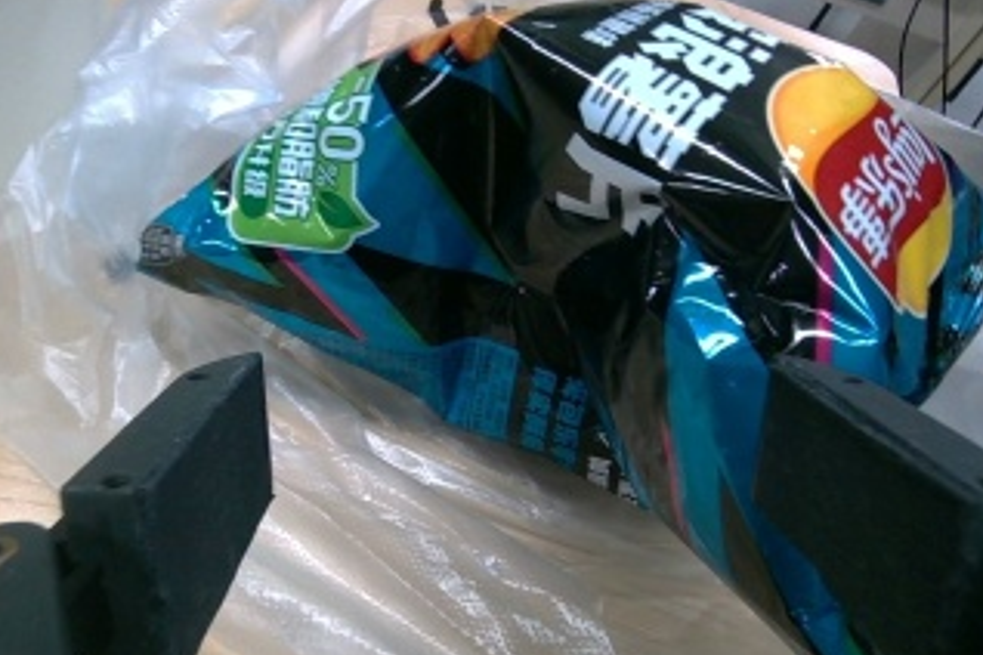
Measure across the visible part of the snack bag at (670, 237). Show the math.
Actual size ≈ 11.2 cm
Endpoints: (538, 449), (788, 48)
Size in the image = √((788 − 538)² + (449 − 48)²) = 473 px
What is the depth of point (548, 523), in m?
0.185
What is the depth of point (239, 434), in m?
0.088
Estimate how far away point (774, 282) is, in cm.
11.6
